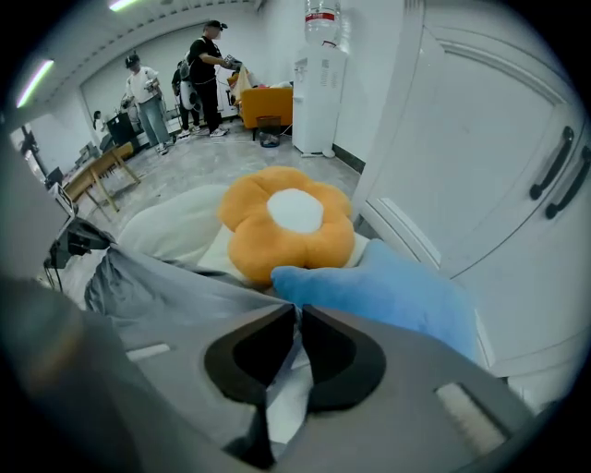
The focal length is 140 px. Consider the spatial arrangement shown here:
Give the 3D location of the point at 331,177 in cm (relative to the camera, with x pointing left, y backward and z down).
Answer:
(-23.0, -84.7, -39.5)

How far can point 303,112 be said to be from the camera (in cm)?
82.2

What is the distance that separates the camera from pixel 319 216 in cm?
27.6

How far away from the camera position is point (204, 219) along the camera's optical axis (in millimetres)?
289

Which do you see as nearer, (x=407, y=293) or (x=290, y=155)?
(x=407, y=293)

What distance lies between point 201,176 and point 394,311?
1.165 metres

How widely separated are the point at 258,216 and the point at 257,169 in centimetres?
80.5

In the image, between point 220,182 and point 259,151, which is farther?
point 259,151

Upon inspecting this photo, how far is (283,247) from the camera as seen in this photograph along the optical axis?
0.220 m

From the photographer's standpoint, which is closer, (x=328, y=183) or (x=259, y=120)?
(x=328, y=183)

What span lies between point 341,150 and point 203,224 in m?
1.129

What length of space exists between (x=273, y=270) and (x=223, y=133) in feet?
7.156

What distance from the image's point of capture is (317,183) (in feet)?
1.090

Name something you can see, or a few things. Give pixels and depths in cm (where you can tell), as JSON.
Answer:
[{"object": "white cabinet", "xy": [489, 148]}, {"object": "orange flower-shaped cushion", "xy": [288, 226], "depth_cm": 25.0}]

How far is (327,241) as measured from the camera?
0.797 ft

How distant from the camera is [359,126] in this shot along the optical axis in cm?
73.4

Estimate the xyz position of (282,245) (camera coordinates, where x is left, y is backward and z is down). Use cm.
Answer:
(2.1, -22.2, 1.0)

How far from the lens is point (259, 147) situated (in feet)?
3.789
